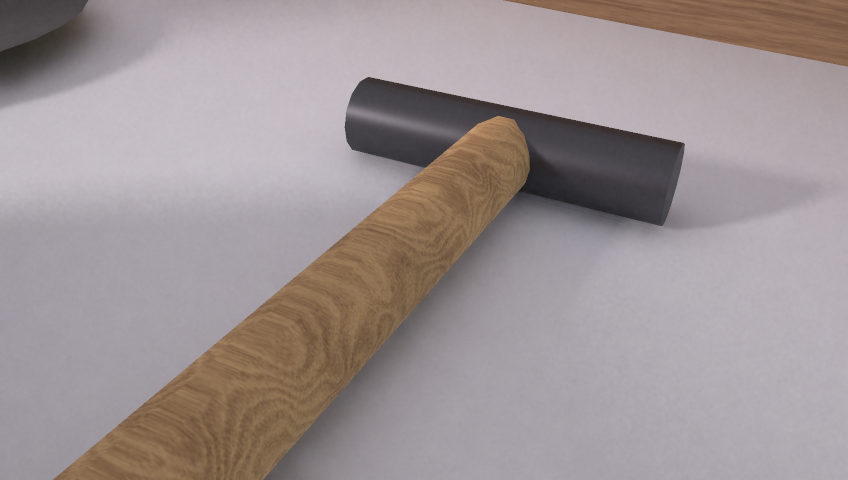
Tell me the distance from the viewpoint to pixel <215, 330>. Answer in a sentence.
Pixel <215, 330> sits about 7.8 inches away.
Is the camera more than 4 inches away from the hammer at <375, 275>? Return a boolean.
True
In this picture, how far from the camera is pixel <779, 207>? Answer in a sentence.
I'd say 10.7 inches.
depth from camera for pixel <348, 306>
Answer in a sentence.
It's roughly 6.6 inches from the lens.
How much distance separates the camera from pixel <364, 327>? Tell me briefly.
About 6.7 inches.
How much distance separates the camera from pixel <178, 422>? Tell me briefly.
Maybe 5.2 inches.
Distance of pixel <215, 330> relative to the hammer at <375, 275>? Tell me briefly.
1.8 inches or so.
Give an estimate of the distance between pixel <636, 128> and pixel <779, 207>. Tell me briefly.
approx 2.9 inches
